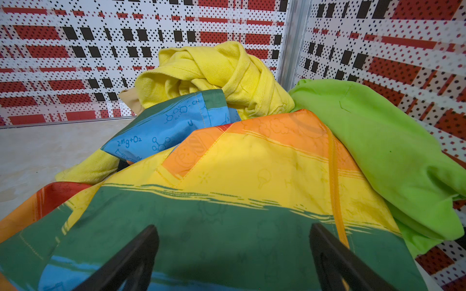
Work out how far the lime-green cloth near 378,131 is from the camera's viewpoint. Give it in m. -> 0.180
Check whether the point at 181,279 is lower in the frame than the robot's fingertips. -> yes
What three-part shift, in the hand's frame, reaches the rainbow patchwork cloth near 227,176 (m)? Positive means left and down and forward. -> (0.006, -0.001, 0.050)
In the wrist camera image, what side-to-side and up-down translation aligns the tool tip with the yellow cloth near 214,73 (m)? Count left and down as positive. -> (0.027, -0.066)
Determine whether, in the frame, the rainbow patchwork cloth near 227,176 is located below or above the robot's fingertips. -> above
